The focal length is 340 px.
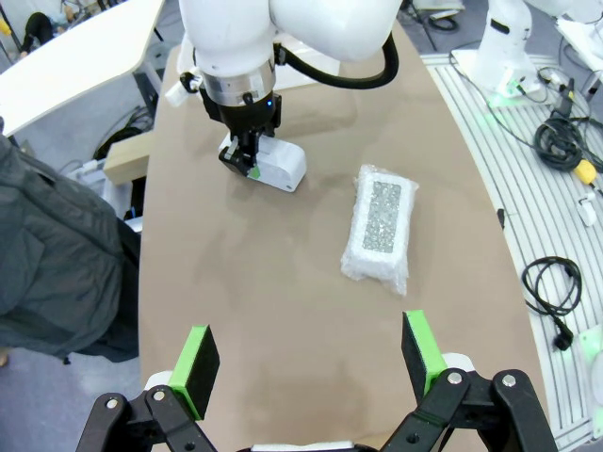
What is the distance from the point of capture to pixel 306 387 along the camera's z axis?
1.412 feet

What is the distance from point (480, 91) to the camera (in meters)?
0.786

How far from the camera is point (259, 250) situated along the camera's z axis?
51.9 cm

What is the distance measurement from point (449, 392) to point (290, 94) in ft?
2.140

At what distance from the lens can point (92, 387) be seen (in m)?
1.295

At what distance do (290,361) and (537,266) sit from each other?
523 millimetres

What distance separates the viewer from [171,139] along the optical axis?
25.06 inches

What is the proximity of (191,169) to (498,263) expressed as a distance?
1.797 ft

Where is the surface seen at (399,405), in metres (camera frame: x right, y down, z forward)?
(0.126, 0.233, 0.406)

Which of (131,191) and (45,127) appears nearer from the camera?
(131,191)

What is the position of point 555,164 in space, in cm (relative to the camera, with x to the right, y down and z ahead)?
(60.1, -16.1, 65.6)

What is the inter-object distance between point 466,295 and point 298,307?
24.7 centimetres

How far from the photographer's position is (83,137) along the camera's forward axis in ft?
6.579

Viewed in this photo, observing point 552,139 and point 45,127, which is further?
point 45,127

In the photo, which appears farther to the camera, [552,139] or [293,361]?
[552,139]

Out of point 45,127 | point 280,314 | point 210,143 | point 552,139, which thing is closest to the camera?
point 280,314

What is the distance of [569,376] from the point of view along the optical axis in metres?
0.488

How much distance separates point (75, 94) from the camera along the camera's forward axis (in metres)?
0.778

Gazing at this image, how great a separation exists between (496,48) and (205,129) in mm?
712

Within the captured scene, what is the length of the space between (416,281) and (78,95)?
98.5 centimetres

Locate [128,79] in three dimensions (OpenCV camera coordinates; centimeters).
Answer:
(-134.4, -115.9, 219.5)

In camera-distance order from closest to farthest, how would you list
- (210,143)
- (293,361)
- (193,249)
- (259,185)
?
(293,361) → (193,249) → (259,185) → (210,143)

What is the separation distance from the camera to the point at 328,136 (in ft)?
1.960
